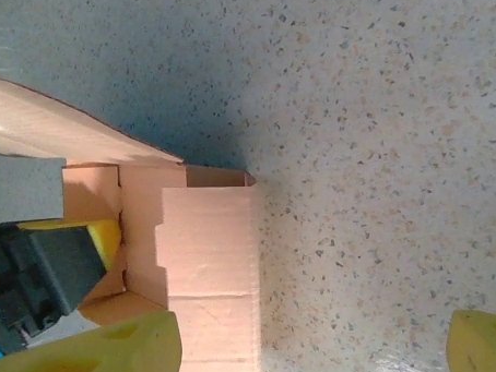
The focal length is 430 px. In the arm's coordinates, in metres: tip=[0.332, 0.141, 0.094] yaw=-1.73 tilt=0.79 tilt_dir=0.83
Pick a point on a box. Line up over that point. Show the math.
Box: at (187, 261)
Where the gripper would land: (461, 254)
Gap right in the image: about -0.100 m
Gap up in the image: about -0.009 m
Image right, in the arm's axes = (cos(yaw), sin(yaw)) = (cos(-1.73), sin(-1.73)) = (-0.159, -0.987)
Image up, in the arm's axes = (-sin(yaw), cos(yaw)) = (0.987, -0.159)
Move = gap right * image right + gap up * image up = -0.100 * (-0.159, -0.987) + (-0.009) * (0.987, -0.159) = (0.007, 0.100) m
New position = tip + move = (0.332, 0.141) + (0.007, 0.100) = (0.339, 0.241) m
Length of the move = sqrt(0.007^2 + 0.100^2) = 0.100 m
Lined up before moving (within 0.02 m)? 0.100 >= 0.02, so no
